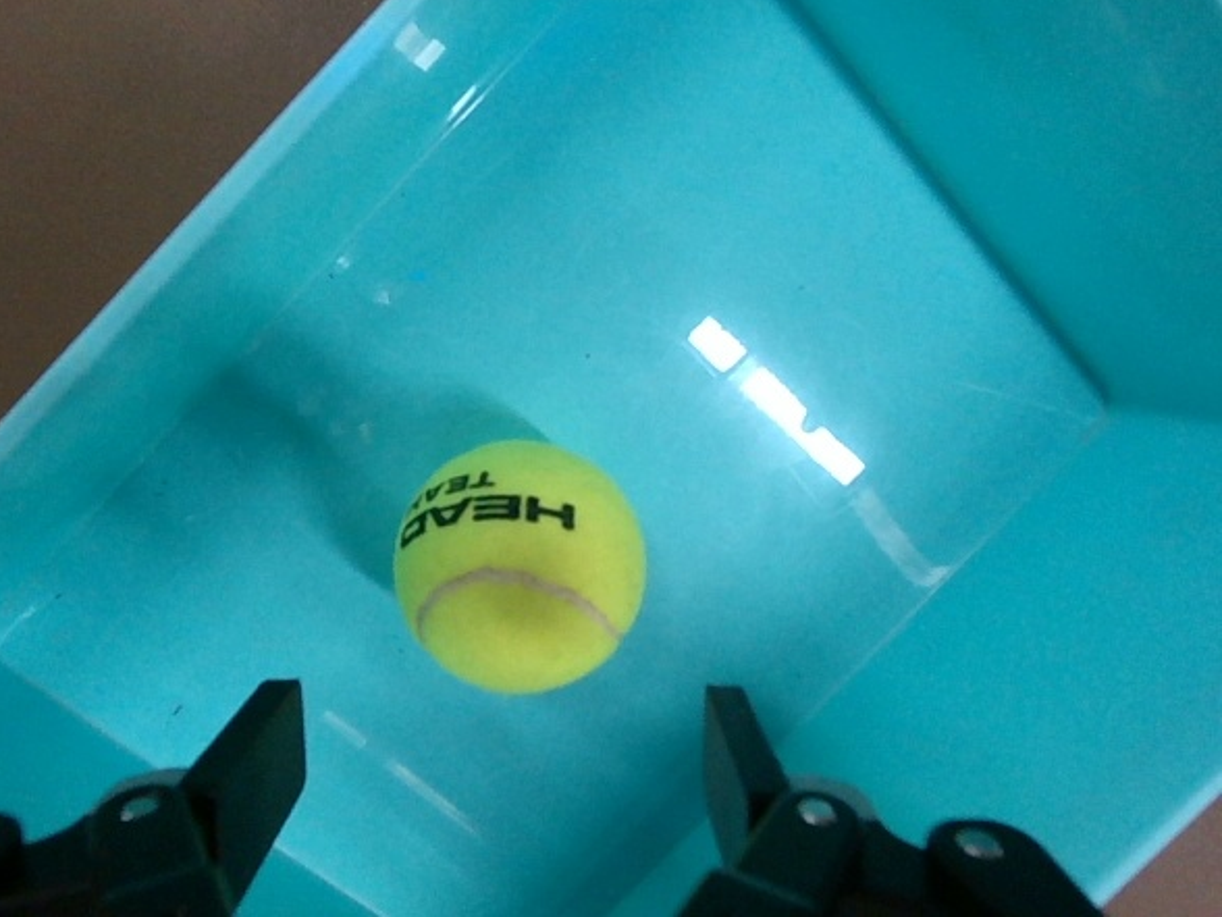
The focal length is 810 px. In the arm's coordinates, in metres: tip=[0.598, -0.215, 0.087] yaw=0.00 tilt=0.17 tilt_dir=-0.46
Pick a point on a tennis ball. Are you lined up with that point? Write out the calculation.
Tennis ball: at (518, 547)
Spot straight below the gripper: (499, 664)
Gap right in the picture ≈ 0.005 m
Gap up in the picture ≈ 0.028 m
Picture right, in the arm's axes = (cos(yaw), sin(yaw)) = (cos(0.00), sin(0.00)) = (1.000, 0.000)
Picture up, in the arm's axes = (-sin(yaw), cos(yaw)) = (0.000, 1.000)
Move = gap right × picture right + gap up × picture up = 0.005 × (1.000, 0.000) + 0.028 × (0.000, 1.000) = (0.005, 0.028) m
New position = tip + move = (0.598, -0.215) + (0.005, 0.028) = (0.603, -0.187) m
Distance to move = √(0.005² + 0.028²) = 0.028 m
Lined up (within 0.02 m)? 0.028 ≥ 0.02, so no
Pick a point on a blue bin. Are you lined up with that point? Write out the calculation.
Blue bin: at (813, 221)
Spot straight below the gripper: (499, 664)
Gap right in the picture ≈ 0.105 m
Gap up in the picture ≈ 0.102 m
Picture right, in the arm's axes = (cos(yaw), sin(yaw)) = (cos(0.00), sin(0.00)) = (1.000, 0.000)
Picture up, in the arm's axes = (-sin(yaw), cos(yaw)) = (0.000, 1.000)
Move = gap right × picture right + gap up × picture up = 0.105 × (1.000, 0.000) + 0.102 × (0.000, 1.000) = (0.105, 0.102) m
New position = tip + move = (0.598, -0.215) + (0.105, 0.102) = (0.703, -0.113) m
Distance to move = √(0.105² + 0.102²) = 0.146 m
Lined up (within 0.02 m)? 0.146 ≥ 0.02, so no
